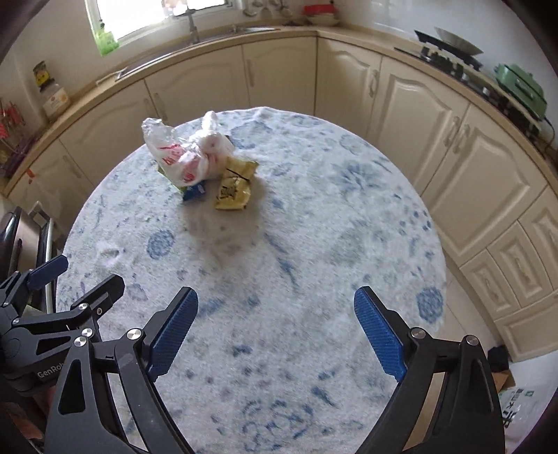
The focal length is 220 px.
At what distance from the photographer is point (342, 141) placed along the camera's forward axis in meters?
0.30

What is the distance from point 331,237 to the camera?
219 millimetres

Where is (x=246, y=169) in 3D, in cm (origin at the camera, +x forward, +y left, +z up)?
(24.9, 3.4, 7.1)

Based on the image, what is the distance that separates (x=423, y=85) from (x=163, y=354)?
96.2cm

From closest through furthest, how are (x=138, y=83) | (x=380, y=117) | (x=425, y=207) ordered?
(x=425, y=207)
(x=138, y=83)
(x=380, y=117)

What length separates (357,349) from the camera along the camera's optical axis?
159 mm

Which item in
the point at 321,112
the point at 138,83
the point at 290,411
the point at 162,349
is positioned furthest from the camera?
the point at 321,112

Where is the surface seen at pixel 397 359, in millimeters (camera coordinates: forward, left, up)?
(61, -47, -49)

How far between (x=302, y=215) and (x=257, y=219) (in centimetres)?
5.0

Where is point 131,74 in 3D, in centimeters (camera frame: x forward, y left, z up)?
(53.5, 55.6, 60.3)

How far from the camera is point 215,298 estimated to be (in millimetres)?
193

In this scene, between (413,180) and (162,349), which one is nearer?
(162,349)

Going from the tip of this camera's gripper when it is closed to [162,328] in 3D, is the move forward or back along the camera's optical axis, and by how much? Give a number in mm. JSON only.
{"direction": "back", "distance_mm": 56}

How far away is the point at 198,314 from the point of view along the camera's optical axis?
185mm

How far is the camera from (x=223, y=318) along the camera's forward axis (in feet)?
0.60

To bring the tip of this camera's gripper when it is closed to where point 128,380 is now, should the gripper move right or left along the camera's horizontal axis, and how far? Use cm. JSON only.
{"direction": "left", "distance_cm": 4.7}

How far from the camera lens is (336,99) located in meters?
0.98

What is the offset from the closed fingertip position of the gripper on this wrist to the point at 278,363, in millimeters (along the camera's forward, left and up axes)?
(30, -3, -78)

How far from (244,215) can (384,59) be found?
906 mm

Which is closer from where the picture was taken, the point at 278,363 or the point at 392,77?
the point at 278,363

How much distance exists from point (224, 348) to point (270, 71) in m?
1.12

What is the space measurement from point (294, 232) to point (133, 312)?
19.8 cm

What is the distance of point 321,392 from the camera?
0.465 ft

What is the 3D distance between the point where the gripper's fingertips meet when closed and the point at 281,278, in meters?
0.07

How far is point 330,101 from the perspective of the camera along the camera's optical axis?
1031 millimetres

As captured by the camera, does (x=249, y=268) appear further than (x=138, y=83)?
No

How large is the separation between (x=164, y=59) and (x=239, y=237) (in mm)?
859
